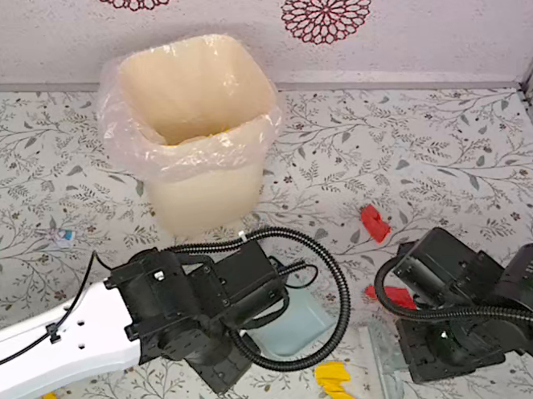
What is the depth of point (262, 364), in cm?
58.3
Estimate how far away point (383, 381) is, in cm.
86.4
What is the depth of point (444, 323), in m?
0.598
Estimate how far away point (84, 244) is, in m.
1.004
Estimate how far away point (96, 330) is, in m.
0.464
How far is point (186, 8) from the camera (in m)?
1.139
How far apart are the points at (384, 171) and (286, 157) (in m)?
0.182
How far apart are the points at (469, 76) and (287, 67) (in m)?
0.394
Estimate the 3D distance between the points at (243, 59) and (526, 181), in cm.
58.4
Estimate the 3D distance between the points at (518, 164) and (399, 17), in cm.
35.9
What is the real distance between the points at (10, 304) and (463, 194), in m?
0.789
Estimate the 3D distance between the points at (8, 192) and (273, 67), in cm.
57.5
